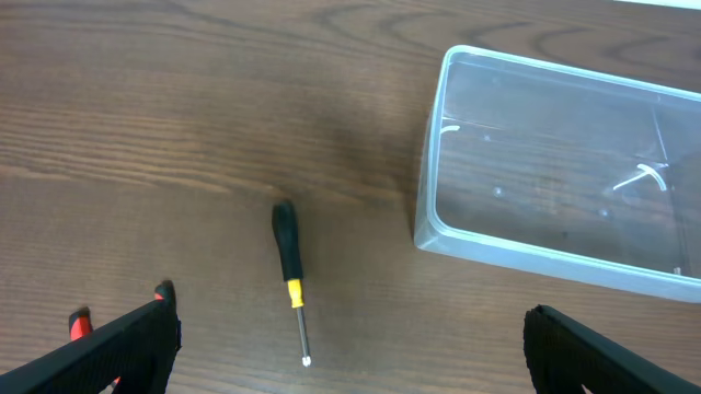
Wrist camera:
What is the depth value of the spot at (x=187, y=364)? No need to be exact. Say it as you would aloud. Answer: three hundred one millimetres
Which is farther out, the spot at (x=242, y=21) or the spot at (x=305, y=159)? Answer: the spot at (x=242, y=21)
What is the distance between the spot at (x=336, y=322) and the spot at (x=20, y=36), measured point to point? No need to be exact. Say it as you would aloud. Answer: four hundred eighty-nine millimetres
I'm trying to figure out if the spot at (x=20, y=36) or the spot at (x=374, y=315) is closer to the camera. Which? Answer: the spot at (x=374, y=315)
